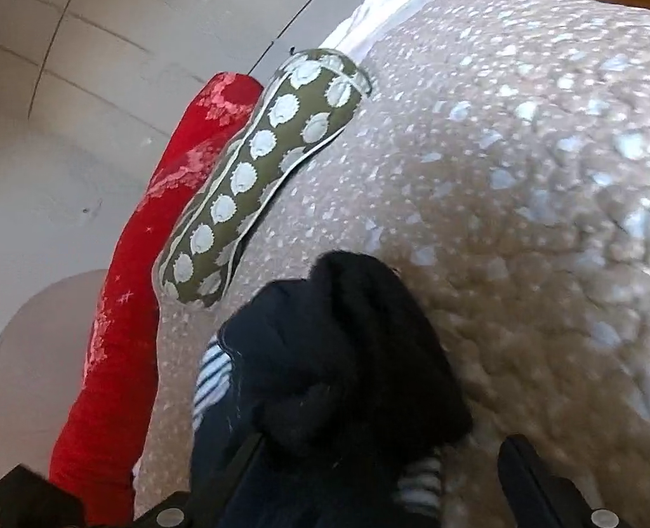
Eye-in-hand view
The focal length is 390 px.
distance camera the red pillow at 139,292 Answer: About 744 millimeters from the camera.
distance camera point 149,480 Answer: About 477 millimeters from the camera.
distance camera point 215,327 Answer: About 499 millimeters from the camera.
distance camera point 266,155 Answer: About 459 millimeters from the camera.
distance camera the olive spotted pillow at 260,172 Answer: About 470 millimeters from the camera.
